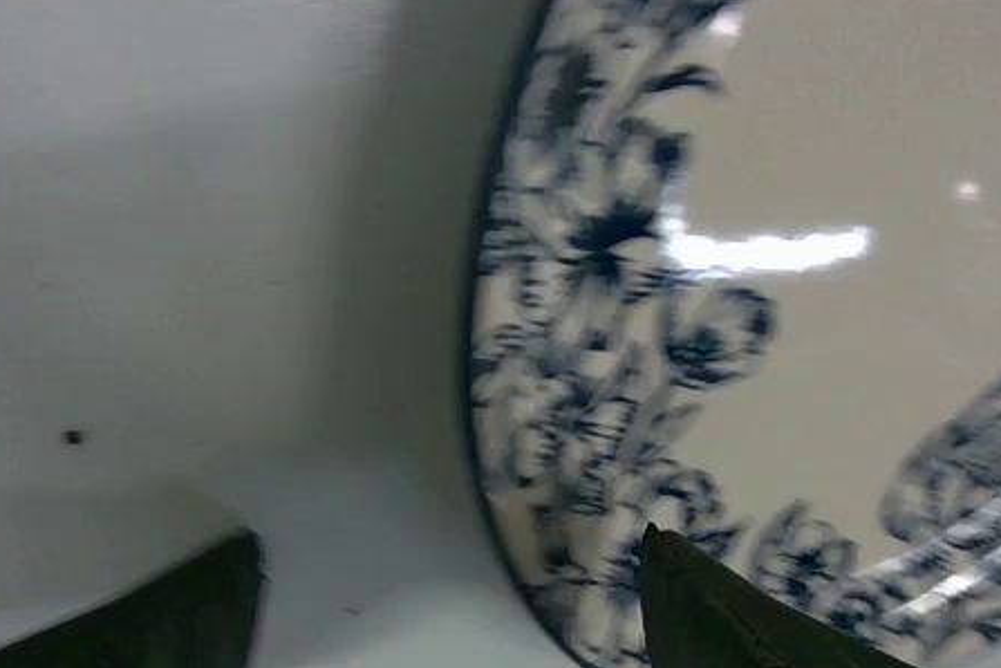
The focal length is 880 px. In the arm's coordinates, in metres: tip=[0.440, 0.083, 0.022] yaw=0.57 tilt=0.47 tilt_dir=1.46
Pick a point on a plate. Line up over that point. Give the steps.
Plate: pixel (827, 303)
Where the gripper would land: (421, 509)
Offset right in the picture ≈ 0.076 m
Offset up in the picture ≈ 0.033 m
Picture right, in the arm's axes = (cos(yaw), sin(yaw)) = (cos(0.57), sin(0.57)) = (0.842, 0.540)
Picture up, in the arm's axes = (-sin(yaw), cos(yaw)) = (-0.540, 0.842)
Move = offset right × picture right + offset up × picture up = 0.076 × (0.842, 0.540) + 0.033 × (-0.540, 0.842) = (0.046, 0.069) m
Target = tip + move = (0.440, 0.083) + (0.046, 0.069) = (0.486, 0.152) m
Distance to move = √(0.046² + 0.069²) = 0.083 m
Lined up to begin with (within 0.02 m)? 0.083 ≥ 0.02, so no
